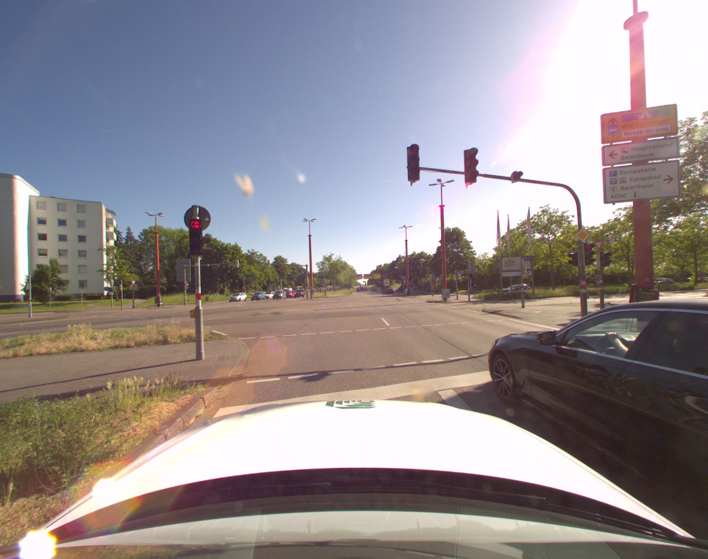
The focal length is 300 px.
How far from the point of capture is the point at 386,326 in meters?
12.1

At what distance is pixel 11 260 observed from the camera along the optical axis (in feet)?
153

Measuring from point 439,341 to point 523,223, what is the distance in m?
36.8

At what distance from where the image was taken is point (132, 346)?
864 cm

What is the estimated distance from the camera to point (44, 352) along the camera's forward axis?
7.97 meters

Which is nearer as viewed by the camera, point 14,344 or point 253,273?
point 14,344

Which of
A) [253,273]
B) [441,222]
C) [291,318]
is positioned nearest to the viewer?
[291,318]

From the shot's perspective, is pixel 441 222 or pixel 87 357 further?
pixel 441 222

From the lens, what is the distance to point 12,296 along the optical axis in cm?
4629

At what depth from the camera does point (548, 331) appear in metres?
3.15

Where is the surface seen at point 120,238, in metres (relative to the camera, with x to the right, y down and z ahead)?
(-61.91, -10.57, 77.85)

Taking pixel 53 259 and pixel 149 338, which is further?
pixel 53 259

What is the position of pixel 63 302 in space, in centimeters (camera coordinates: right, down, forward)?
(-4550, 354, 4548)

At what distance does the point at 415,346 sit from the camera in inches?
314

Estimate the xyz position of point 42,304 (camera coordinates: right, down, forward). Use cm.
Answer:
(-4730, 369, 4397)

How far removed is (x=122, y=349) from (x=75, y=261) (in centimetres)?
6364

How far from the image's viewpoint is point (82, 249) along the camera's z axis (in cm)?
5430

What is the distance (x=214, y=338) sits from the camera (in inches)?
379

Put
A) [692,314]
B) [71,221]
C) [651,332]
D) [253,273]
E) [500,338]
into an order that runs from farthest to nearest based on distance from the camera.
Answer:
[253,273]
[71,221]
[500,338]
[651,332]
[692,314]

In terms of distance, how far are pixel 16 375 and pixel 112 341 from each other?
3.14m

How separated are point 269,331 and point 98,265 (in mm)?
63298

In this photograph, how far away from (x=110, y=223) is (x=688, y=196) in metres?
82.8

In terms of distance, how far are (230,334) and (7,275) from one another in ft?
203
